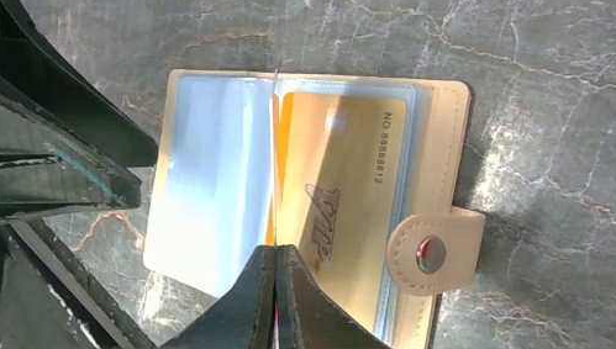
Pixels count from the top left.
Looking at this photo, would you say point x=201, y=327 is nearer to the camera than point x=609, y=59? yep
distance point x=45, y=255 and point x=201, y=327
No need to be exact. 339 mm
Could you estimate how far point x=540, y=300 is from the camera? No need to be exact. 162 mm
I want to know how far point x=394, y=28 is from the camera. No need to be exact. 196 mm
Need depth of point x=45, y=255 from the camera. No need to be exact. 375 mm
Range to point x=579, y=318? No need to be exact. 156 mm
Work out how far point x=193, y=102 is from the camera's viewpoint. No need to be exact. 249 mm
